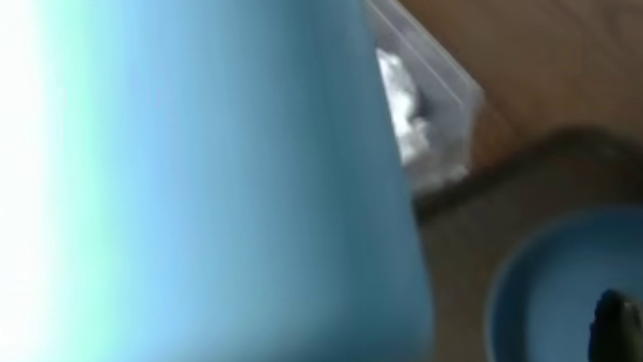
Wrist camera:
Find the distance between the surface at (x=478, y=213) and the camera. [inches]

~20.8 inches

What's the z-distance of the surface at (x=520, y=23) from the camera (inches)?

~26.0 inches

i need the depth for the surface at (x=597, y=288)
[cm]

~46.4 centimeters

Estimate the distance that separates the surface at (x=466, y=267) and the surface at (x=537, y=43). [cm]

~27.5 centimeters

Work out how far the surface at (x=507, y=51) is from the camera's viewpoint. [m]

~0.640 meters

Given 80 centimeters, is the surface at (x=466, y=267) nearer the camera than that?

Yes

